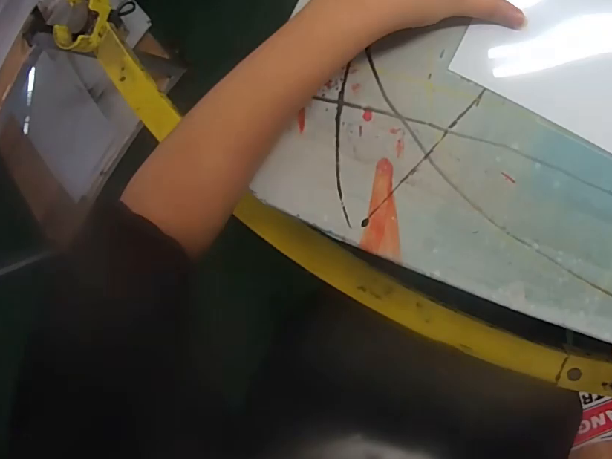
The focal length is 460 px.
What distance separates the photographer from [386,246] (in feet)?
1.032

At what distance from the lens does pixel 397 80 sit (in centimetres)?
29.3

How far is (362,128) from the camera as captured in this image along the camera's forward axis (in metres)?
0.304

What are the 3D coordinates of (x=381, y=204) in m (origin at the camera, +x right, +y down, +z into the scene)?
(0.052, -0.017, 0.310)

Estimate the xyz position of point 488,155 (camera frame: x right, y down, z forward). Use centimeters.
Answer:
(12.2, -5.0, 28.6)

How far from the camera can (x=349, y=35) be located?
0.238m

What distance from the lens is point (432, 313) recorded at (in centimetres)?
45.7

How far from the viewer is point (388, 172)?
0.305 metres

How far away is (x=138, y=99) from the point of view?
508 millimetres

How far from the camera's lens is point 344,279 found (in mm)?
482

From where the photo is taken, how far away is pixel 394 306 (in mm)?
468
